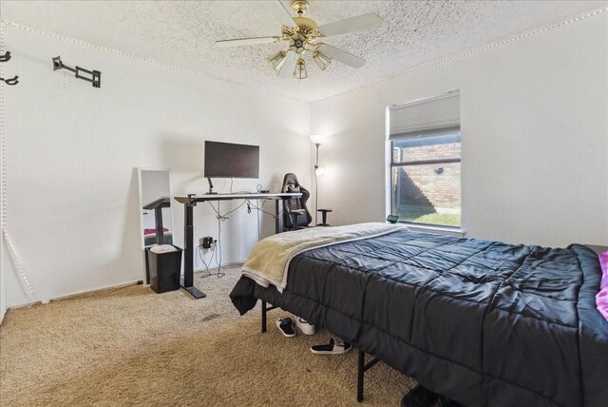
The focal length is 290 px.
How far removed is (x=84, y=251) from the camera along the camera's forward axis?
2965mm

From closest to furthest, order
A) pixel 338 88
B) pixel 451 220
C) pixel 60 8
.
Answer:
pixel 60 8, pixel 451 220, pixel 338 88

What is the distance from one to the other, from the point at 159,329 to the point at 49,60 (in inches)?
108

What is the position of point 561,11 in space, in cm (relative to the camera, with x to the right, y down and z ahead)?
(215, -160, 240)

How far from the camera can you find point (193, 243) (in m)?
3.48

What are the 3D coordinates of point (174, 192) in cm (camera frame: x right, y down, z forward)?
(-160, -13, 354)

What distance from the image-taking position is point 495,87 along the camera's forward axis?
2975 millimetres

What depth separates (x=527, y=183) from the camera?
2.81 meters

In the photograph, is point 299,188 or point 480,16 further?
point 299,188

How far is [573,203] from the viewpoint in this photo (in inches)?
101

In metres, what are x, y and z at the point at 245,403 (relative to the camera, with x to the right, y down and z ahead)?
(-0.30, 1.03, 1.48)

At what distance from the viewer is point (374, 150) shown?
4.11m

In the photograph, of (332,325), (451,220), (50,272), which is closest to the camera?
(332,325)

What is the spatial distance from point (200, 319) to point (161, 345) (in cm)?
43

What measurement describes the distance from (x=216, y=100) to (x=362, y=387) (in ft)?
12.0

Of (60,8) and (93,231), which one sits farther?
(93,231)

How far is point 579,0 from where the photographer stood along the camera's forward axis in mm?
2252

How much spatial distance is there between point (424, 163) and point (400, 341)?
2.91 metres

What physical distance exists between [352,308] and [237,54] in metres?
2.90

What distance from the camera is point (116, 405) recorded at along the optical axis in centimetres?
147

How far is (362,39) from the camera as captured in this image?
282cm

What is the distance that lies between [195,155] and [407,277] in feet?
10.3

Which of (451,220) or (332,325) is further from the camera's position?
(451,220)
